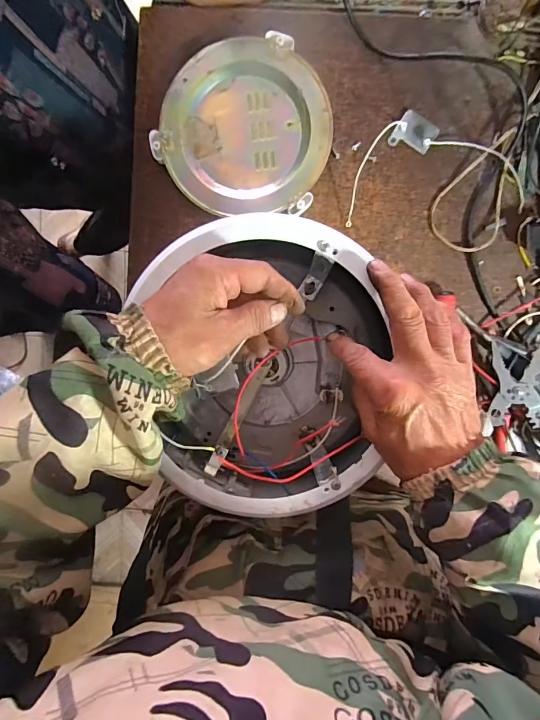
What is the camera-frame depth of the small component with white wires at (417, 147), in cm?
47.3
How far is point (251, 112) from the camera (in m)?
0.469
